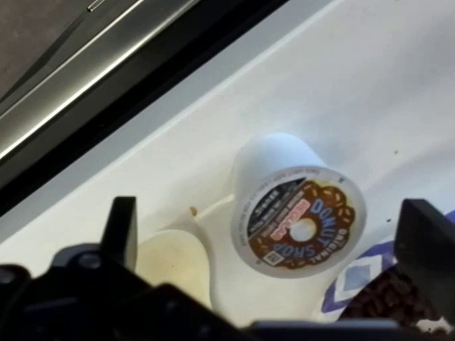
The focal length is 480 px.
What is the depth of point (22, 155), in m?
0.273
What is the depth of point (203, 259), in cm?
23.2
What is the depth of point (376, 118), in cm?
21.0
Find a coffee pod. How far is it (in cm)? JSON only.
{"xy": [300, 208], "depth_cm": 17.5}
